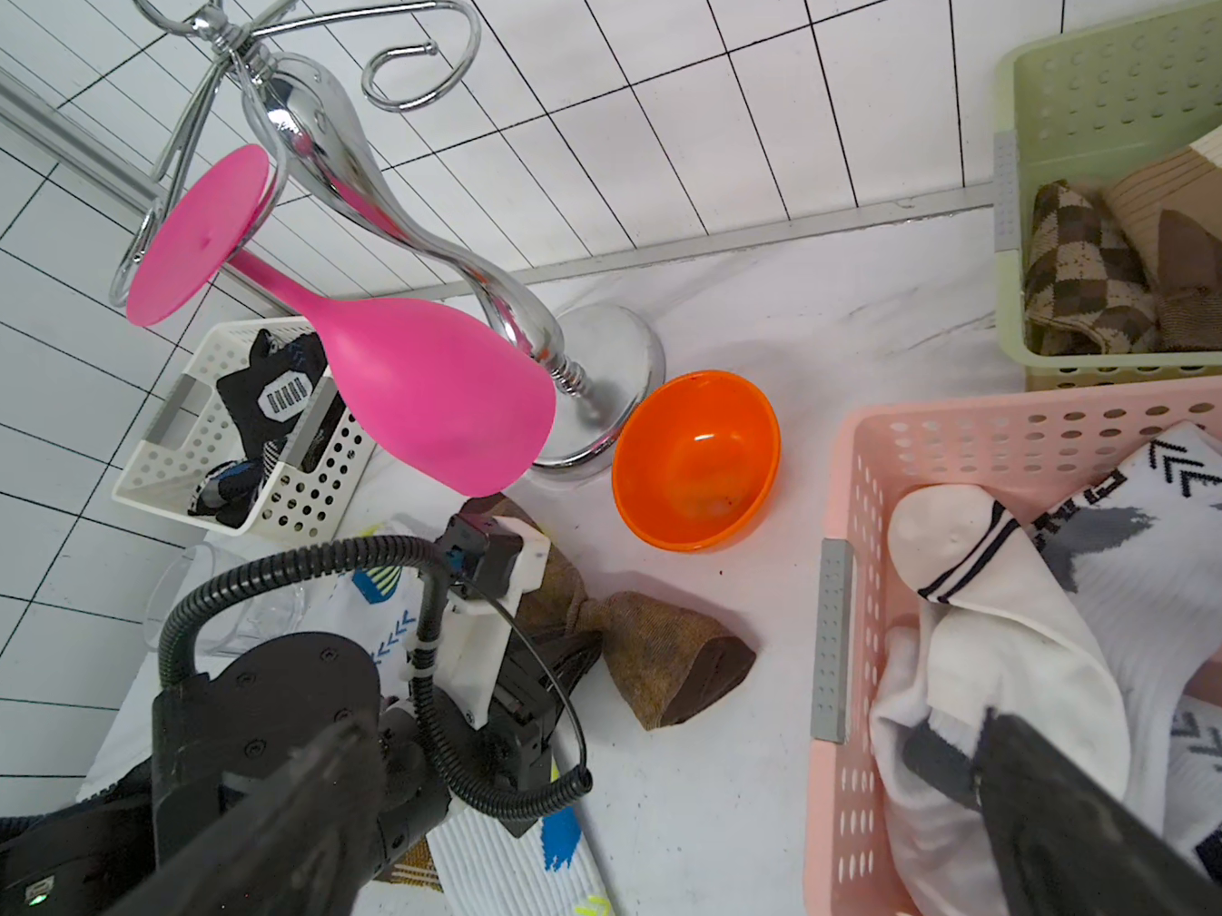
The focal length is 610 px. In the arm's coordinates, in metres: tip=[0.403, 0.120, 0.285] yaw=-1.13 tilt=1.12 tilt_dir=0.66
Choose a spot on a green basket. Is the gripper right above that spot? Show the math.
Green basket: at (1110, 94)
Spot straight below the gripper: (894, 826)
Error right in the picture ≈ 0.203 m
Error up in the picture ≈ 0.349 m
Picture right, in the arm's axes = (cos(yaw), sin(yaw)) = (cos(-1.13), sin(-1.13)) = (0.427, -0.904)
Picture up, in the arm's axes = (-sin(yaw), cos(yaw)) = (0.904, 0.427)
Move = error right × picture right + error up × picture up = 0.203 × (0.427, -0.904) + 0.349 × (0.904, 0.427) = (0.402, -0.034) m
Goal = tip + move = (0.403, 0.120) + (0.402, -0.034) = (0.805, 0.086) m
Length of the move = √(0.402² + (-0.034)²) = 0.403 m
Lined up (within 0.02 m)? 0.403 ≥ 0.02, so no
